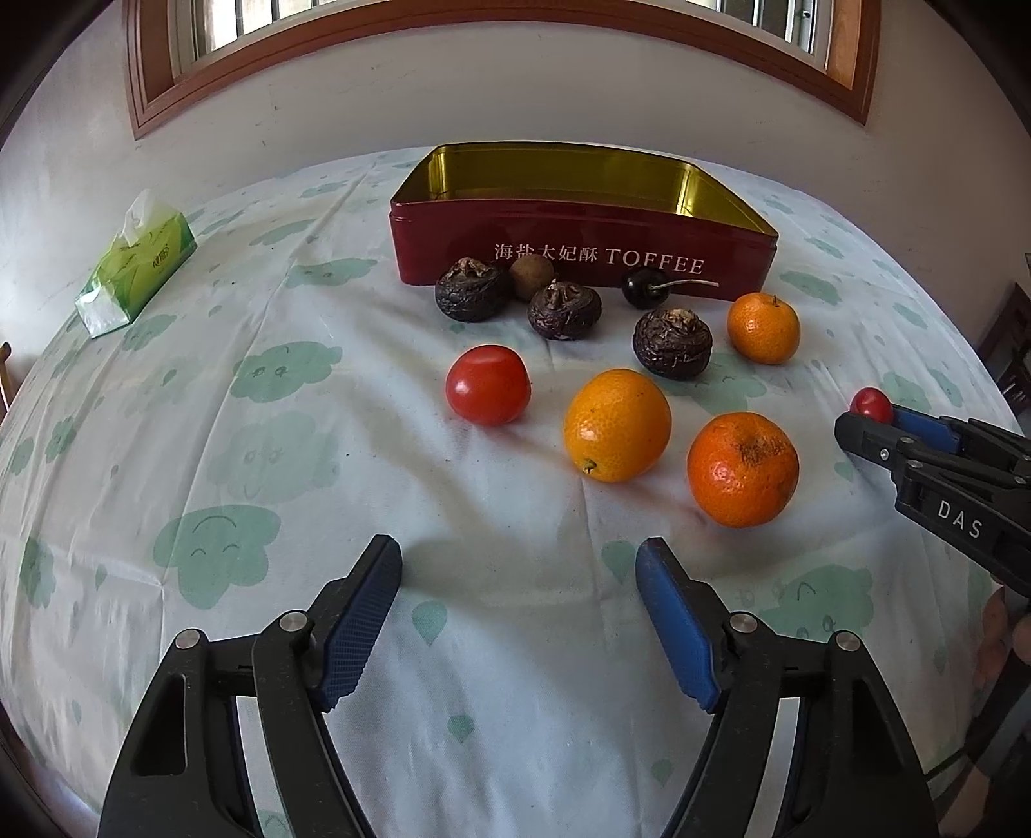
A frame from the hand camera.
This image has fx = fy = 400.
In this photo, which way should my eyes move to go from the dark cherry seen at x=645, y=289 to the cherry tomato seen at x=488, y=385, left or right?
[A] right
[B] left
B
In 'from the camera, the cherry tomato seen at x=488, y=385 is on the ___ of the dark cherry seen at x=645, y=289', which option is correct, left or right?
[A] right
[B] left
B
